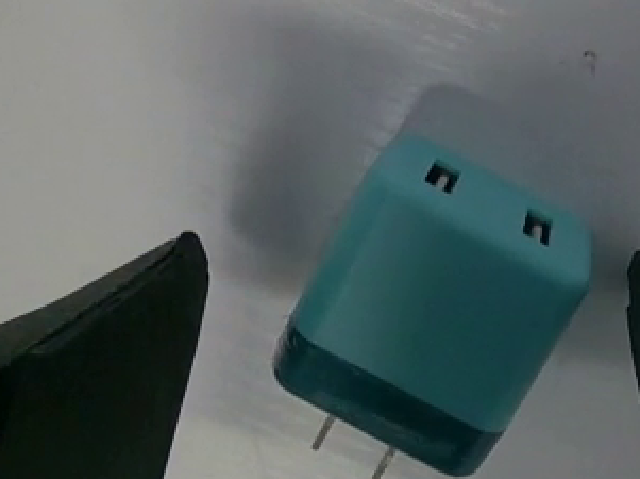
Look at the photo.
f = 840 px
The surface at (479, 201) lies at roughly 13 centimeters from the camera.
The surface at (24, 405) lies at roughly 10 centimeters from the camera.
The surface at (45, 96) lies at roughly 17 centimeters from the camera.
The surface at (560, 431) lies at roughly 17 centimeters from the camera.
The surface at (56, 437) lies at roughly 10 centimeters from the camera.
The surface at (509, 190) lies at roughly 14 centimeters from the camera.
